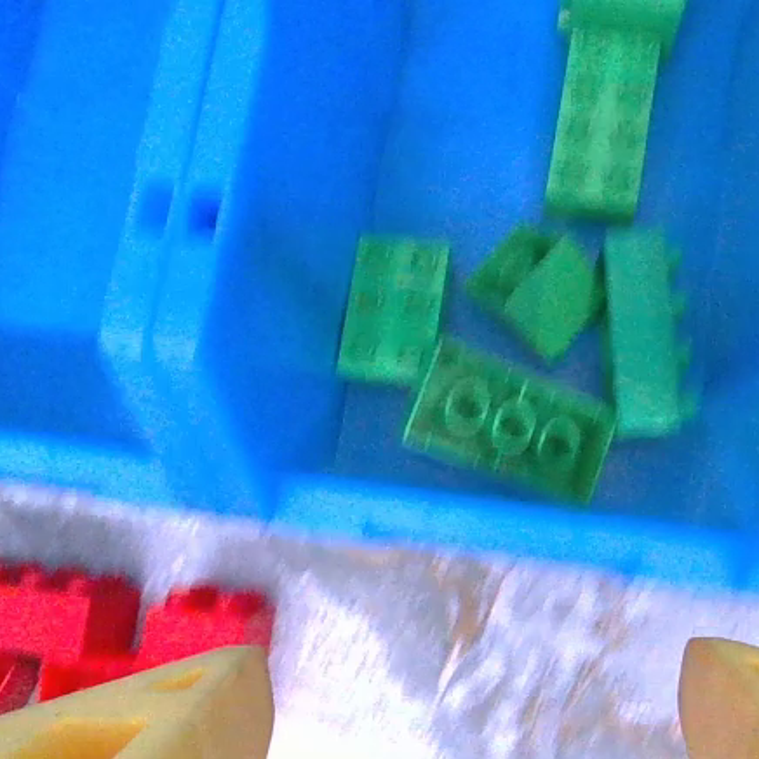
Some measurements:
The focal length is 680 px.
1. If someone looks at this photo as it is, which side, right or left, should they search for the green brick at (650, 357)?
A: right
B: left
A
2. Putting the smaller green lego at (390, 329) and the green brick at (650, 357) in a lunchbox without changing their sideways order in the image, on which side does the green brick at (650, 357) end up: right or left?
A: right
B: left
A
